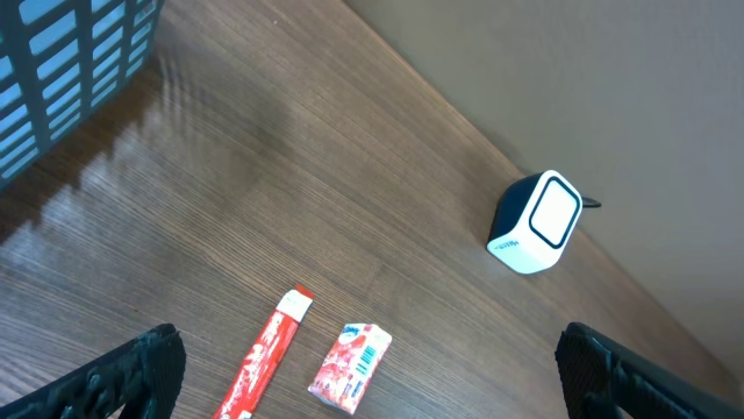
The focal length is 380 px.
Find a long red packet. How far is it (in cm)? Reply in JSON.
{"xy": [262, 360], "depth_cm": 32.8}
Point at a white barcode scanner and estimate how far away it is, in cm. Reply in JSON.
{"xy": [538, 210], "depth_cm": 49.1}
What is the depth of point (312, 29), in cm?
46.4
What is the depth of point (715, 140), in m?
0.455
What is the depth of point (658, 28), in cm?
39.1
